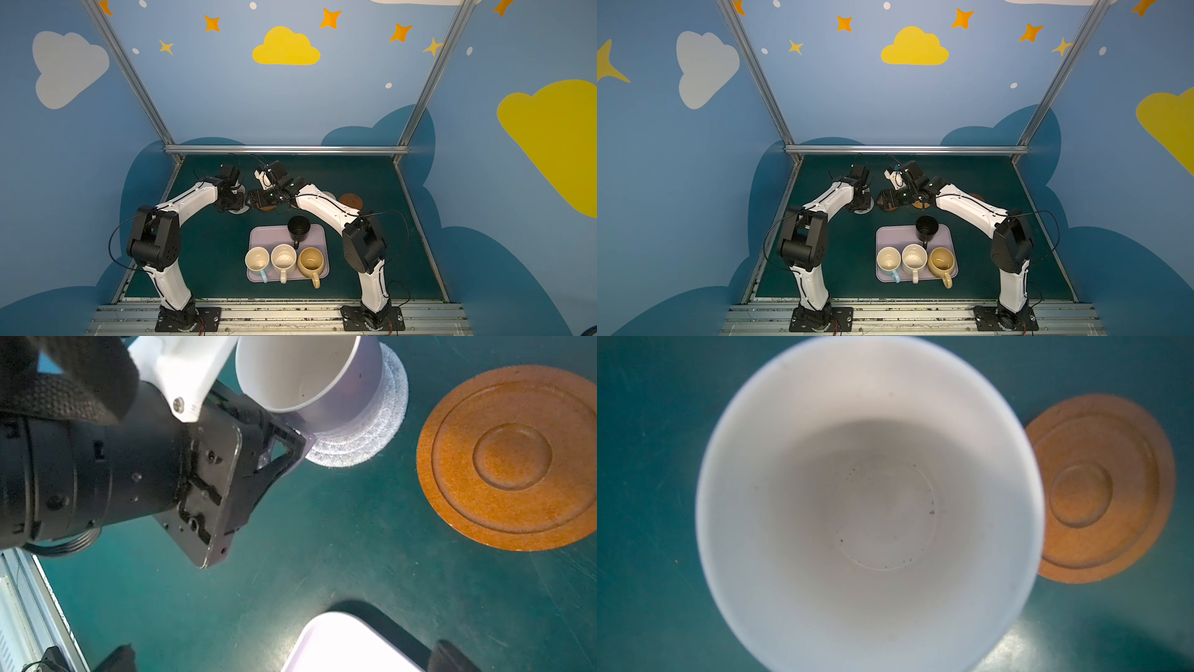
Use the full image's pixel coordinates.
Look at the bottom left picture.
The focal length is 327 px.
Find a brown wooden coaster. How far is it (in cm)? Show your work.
Pixel: (525, 456)
Opposite edges: (526, 366), (526, 550)
Apparent size = 550 − 366 = 184 px
True size ≈ 10.8 cm
Distance = focal length × true size ÷ apparent size = 327 × 10.8 ÷ 184 = 19.2 cm
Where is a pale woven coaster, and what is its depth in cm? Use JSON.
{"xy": [376, 434], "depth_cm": 25.2}
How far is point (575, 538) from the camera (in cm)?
18.3
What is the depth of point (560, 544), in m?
0.186
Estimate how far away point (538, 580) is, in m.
0.196
